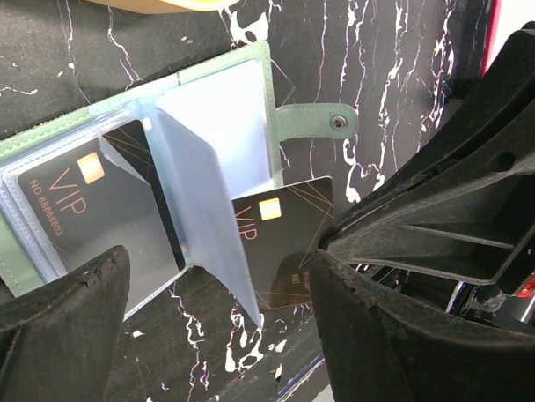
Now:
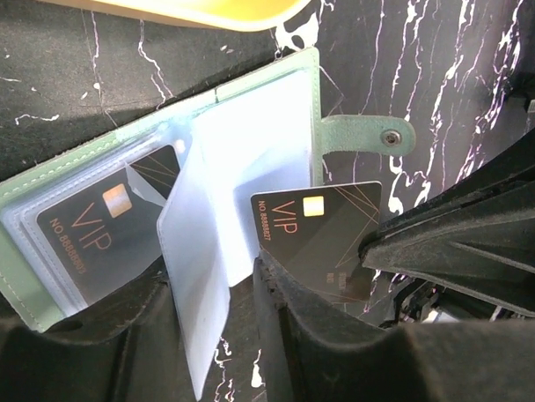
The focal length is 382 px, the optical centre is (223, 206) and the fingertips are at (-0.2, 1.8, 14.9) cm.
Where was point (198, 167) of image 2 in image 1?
[165, 139]
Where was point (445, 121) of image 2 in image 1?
[392, 117]
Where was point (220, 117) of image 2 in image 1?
[183, 97]
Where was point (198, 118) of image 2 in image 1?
[163, 97]
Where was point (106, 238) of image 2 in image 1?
[81, 203]
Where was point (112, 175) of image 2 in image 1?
[86, 144]
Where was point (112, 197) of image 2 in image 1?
[86, 163]
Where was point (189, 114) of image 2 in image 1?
[155, 94]
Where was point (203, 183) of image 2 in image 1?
[171, 155]
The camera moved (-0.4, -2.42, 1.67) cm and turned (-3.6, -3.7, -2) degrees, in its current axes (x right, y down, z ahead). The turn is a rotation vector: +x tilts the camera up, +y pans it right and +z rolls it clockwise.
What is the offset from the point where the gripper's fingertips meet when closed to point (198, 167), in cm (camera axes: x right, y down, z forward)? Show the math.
Same point in image 1: (165, 139)
Lens distortion: small
With the camera's turn undone = (165, 139) rotated by (3.6, 3.7, 2) degrees = (192, 113)
Disparity in y = 113 − 167 = -54 px
Pixels from centre = 113 − 206 = -93 px
Depth = (focal length × move down − pixels from centre × move ahead) / disparity = (382 × (-2.42) − (-93) × 1.67) / (-54) = (-924.44 − (-155.31)) / (-54) = -769.13 / (-54) = 14.2 cm
Right of the camera = (x − centre x) × depth / focal length = (198 − 223) × 14.2 / 382 = -0.9 cm
Down from the camera = (y − centre y) × depth / focal length = (167 − 206) × 14.2 / 382 = -1.4 cm
Offset = (right, down, depth) − fingertips = (-0.9, -1.4, 14.2) − (-0.2, 1.8, 14.9) = (-0.7, -3.2, -0.7) cm
Is that point where the fingertips would close? no
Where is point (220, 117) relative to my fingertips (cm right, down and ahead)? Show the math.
Same point in image 1: (183, 97)
Lens distortion: small
With the camera's turn undone = (183, 97) rotated by (3.6, 3.7, 2) degrees = (212, 70)
Disparity in y = 70 − 117 = -47 px
Pixels from centre = 70 − 206 = -136 px
Depth = (focal length × move down − pixels from centre × move ahead) / disparity = (382 × (-2.42) − (-136) × 1.67) / (-47) = (-924.44 − (-227.12)) / (-47) = -697.32 / (-47) = 14.8 cm
Right of the camera = (x − centre x) × depth / focal length = (220 − 223) × 14.8 / 382 = -0.1 cm
Down from the camera = (y − centre y) × depth / focal length = (117 − 206) × 14.8 / 382 = -3.4 cm
Offset = (right, down, depth) − fingertips = (-0.1, -3.4, 14.8) − (-0.2, 1.8, 14.9) = (0.1, -5.2, -0.1) cm
Is that point where the fingertips would close? no
